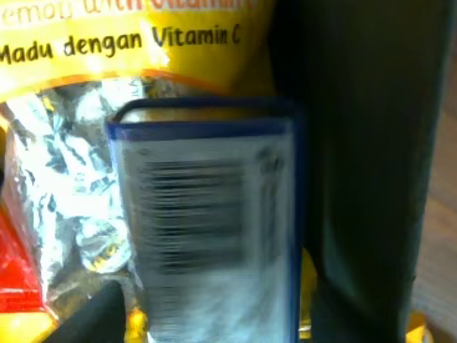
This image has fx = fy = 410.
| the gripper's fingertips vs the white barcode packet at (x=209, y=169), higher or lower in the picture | lower |
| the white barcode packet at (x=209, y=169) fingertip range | 39 millimeters |
